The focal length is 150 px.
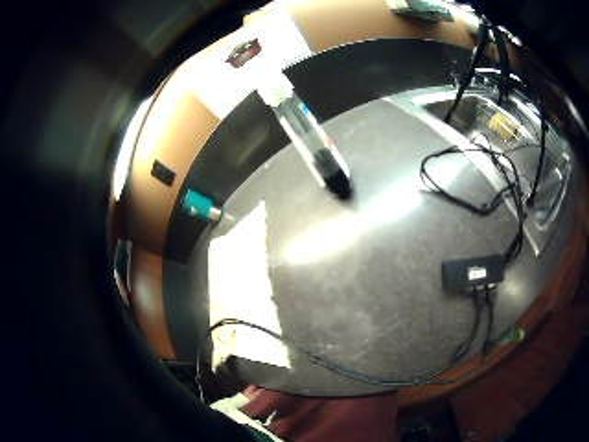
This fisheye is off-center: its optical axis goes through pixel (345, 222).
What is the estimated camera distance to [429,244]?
0.190 meters

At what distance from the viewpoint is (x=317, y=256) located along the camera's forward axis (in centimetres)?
24.5

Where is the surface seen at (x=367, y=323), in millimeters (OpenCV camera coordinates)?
(31, 143, 183)

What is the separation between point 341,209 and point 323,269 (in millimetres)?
106

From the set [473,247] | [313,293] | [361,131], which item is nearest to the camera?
[473,247]

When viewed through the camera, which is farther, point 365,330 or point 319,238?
point 319,238

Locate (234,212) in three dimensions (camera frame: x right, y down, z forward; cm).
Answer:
(-36.6, -3.4, 41.2)

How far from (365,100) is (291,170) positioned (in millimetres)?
305

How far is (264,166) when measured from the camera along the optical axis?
43.2 cm

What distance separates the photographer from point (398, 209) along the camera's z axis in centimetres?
22.3

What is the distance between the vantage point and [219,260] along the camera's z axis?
0.345m

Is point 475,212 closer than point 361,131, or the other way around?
point 475,212

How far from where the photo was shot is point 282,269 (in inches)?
10.23

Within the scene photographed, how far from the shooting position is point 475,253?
0.527 feet

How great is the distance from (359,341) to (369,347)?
0.054 ft

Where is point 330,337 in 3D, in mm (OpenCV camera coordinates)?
(-23, 179, 189)

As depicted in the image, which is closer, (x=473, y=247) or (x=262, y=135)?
(x=473, y=247)

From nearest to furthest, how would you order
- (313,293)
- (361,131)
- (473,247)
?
(473,247) → (313,293) → (361,131)

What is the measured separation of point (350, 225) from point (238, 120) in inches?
17.55

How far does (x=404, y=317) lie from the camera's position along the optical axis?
0.556 feet

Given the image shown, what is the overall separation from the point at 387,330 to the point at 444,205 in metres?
0.202

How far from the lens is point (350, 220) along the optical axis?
24.5cm

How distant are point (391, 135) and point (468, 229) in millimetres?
233
